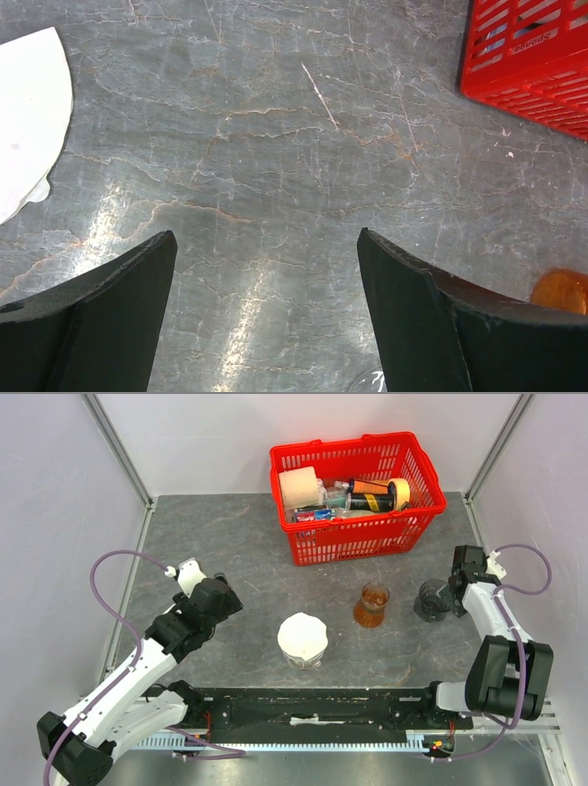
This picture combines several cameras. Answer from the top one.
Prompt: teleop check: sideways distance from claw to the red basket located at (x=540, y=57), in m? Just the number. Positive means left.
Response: -0.210

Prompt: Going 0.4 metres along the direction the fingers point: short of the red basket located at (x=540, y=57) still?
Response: no

